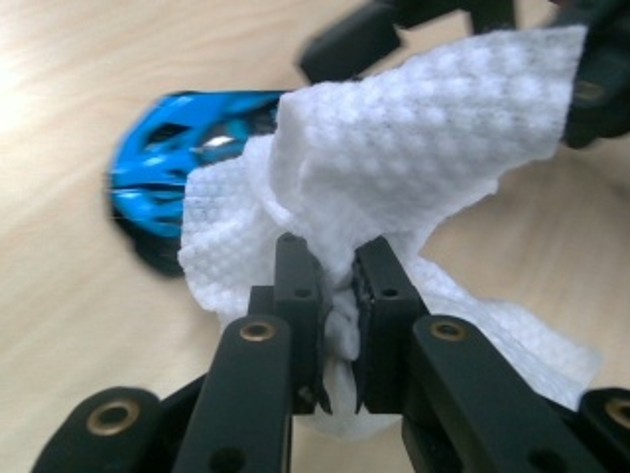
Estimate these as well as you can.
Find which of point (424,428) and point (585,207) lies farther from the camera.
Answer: Point (585,207).
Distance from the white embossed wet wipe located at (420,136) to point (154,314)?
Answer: 10.2 cm.
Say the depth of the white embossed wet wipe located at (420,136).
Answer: 7.1 cm.
